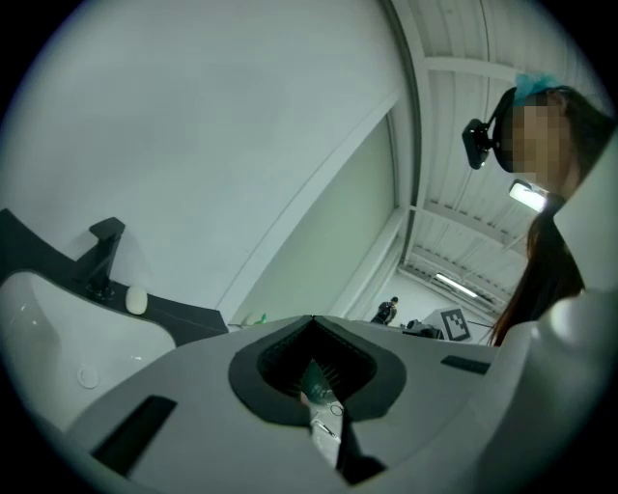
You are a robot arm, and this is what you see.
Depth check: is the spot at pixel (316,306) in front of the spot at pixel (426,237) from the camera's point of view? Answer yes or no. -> yes
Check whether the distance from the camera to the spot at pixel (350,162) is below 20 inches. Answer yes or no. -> no
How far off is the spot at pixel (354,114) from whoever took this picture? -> 20 inches
